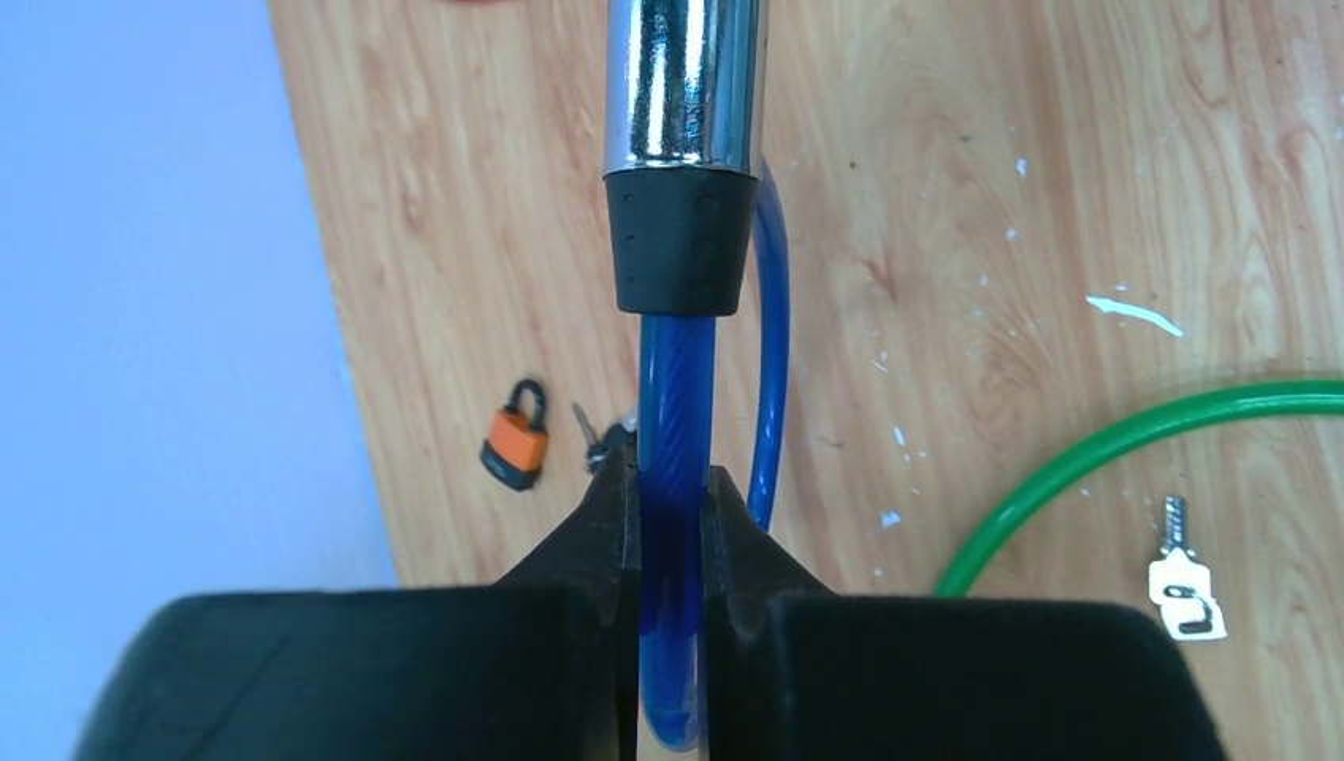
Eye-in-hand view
distance from camera to the lock? Report lengths in centimeters. Answer in JSON. Answer: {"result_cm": 46.1}
I want to know how far the lock at pixel x=515, y=444 is from the chrome cylinder at pixel x=683, y=43. Report lengths in centimeters. Answer in JSON. Answer: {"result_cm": 39.5}
Determine the length of the lock. Report lengths in centimeters. Answer in JSON. Answer: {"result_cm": 7.0}
What's the camera depth reading for the chrome cylinder? Report lengths in centimeters. Answer in JSON. Answer: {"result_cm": 9.3}
